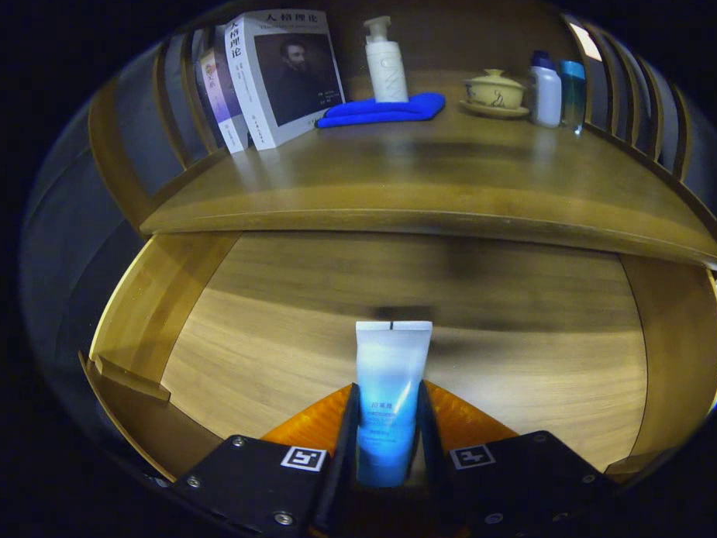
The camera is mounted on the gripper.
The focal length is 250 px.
Prompt: Distance from the white-to-blue squeeze tube at [391, 394] to point [325, 198]?
[a] 20.9 centimetres [b] 11.9 centimetres
Response: b

Prompt: Distance from the pulled-open drawer at [286, 332] to the wooden worktop at [441, 184]?
[a] 25.2 centimetres [b] 17.9 centimetres
Response: b

Prompt: Distance from point [573, 274] to point [348, 115]?
[a] 15.5 centimetres [b] 7.7 centimetres [c] 31.1 centimetres
Response: c

Prompt: Distance from point [406, 208] to point [337, 302]?
[a] 7.0 centimetres [b] 3.4 centimetres [c] 14.1 centimetres
Response: c

Prompt: Distance from point [386, 241] to point [465, 375]?
[a] 11.7 centimetres [b] 16.9 centimetres [c] 24.4 centimetres
Response: b

Prompt: Which is the more faraway one, the pulled-open drawer at [286, 332] or the wooden worktop at [441, 184]?
[a] the pulled-open drawer [b] the wooden worktop
Response: a

